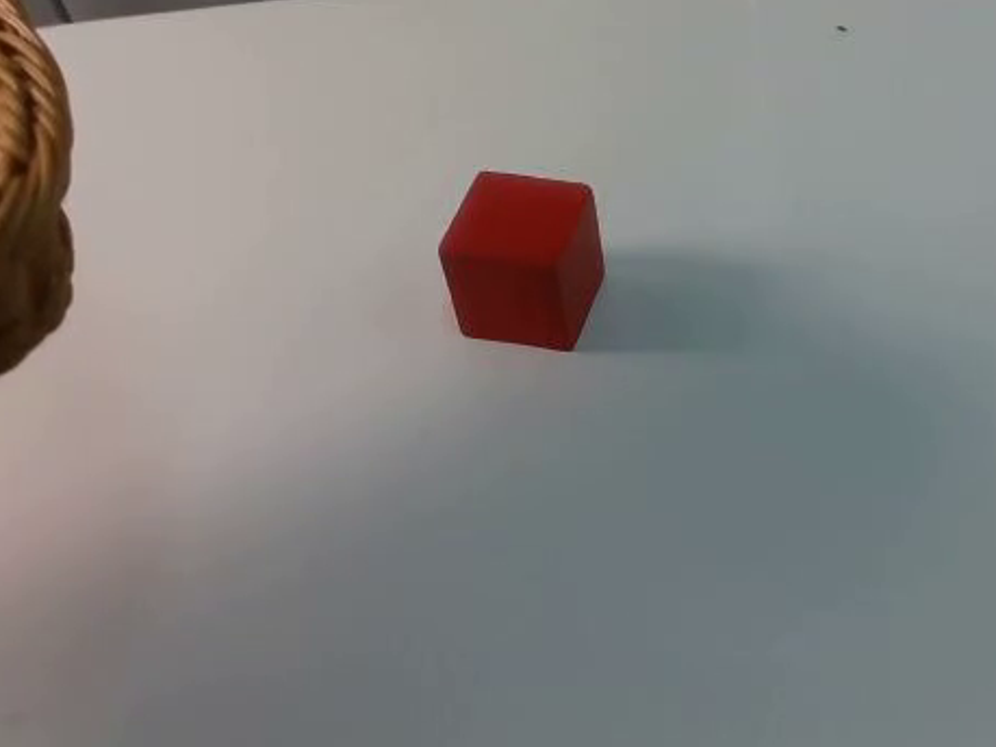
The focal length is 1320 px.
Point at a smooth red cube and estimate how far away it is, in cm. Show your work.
Position in the image: (519, 248)
Opposite edges: (510, 342), (533, 179)
Apparent size = sqrt((533 - 510)^2 + (342 - 179)^2) = 165 px
Real size: about 6.6 cm
Distance from the camera = focal length * real size / apparent size = 1320 * 6.6 / 165 = 52.8 cm
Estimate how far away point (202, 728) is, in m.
0.436
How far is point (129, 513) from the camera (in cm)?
49.6
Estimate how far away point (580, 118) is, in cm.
63.7
